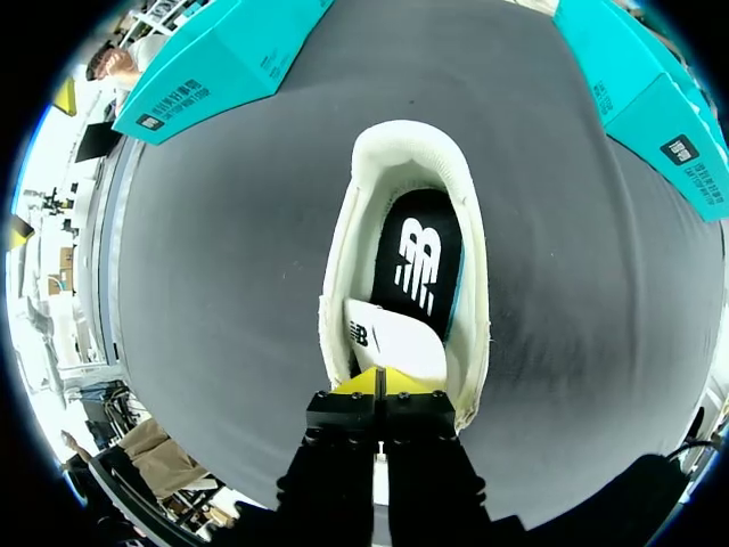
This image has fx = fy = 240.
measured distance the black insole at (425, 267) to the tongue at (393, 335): 0.054 meters
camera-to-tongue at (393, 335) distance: 0.111 meters
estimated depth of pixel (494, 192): 0.176 meters
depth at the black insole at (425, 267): 0.146 meters
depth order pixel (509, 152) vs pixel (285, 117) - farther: Pixel (285, 117)
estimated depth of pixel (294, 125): 0.206 meters
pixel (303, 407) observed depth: 0.212 meters
